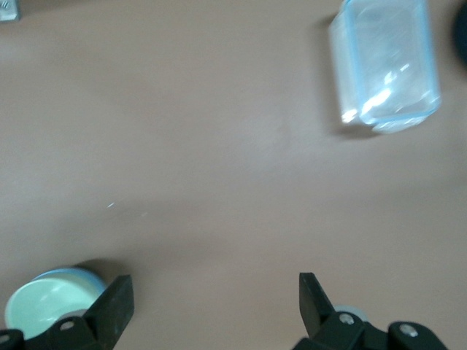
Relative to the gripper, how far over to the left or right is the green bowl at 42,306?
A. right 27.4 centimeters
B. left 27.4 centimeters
B
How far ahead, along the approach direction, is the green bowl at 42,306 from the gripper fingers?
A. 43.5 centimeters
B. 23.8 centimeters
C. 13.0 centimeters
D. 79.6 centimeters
B
